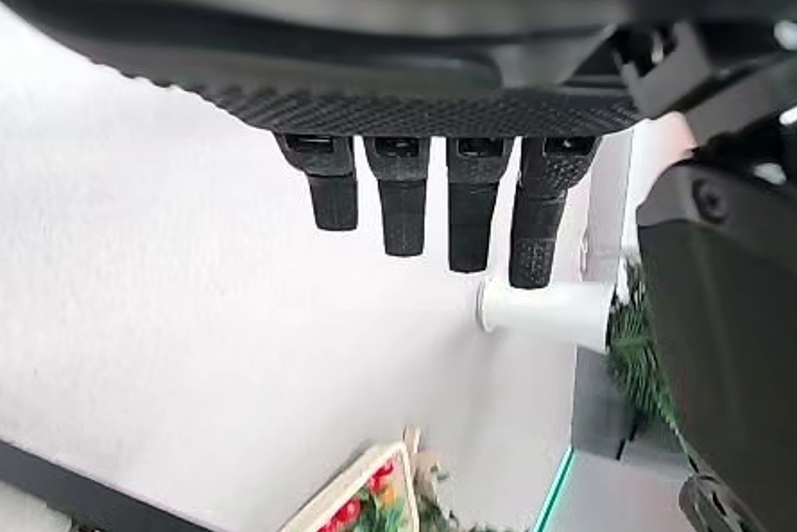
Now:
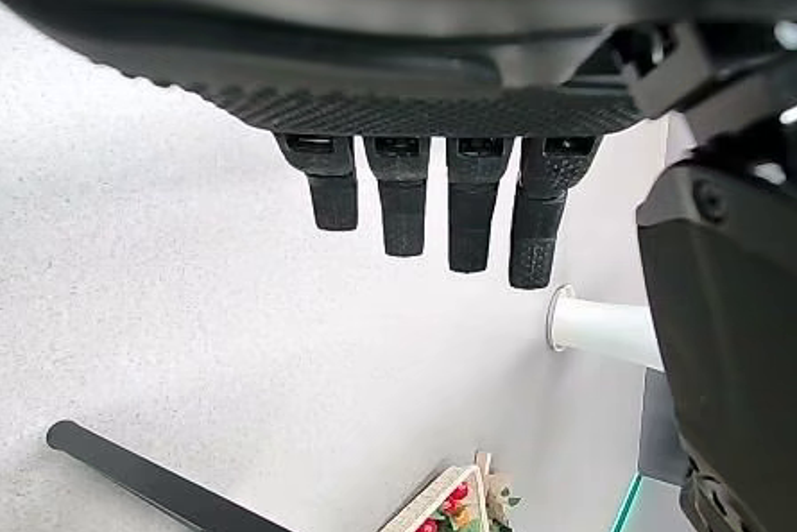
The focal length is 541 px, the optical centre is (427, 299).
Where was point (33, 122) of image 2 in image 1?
out of view
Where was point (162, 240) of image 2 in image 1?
[20, 196]
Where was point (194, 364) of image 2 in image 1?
[68, 336]
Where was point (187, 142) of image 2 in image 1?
[48, 86]
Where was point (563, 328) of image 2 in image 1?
[493, 309]
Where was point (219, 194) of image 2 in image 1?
[92, 147]
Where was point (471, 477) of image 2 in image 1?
[397, 454]
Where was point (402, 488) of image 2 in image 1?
[323, 468]
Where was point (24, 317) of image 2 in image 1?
out of view
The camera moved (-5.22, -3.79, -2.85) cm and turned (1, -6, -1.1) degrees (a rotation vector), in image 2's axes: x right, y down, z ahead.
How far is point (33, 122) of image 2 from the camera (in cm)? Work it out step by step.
Same point in image 1: out of view, so can't triangulate
Depth ≈ 54.3 cm
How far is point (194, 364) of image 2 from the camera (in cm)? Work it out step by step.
Same point in image 1: (68, 336)
Lens distortion: small
Without the rotation = (68, 336) rotated by (-1, 6, 1.1) degrees = (144, 337)
Disparity in x = 144 − 194 = -50 px
Pixels from centre = 144 − 427 = -283 px
Depth = (focal length × move right − pixels from centre × move ahead) / disparity = (541 × (-5.22) − (-283) × (-2.85)) / (-50) = (-2824.02 − 806.55) / (-50) = -3630.57 / (-50) = 72.6 cm
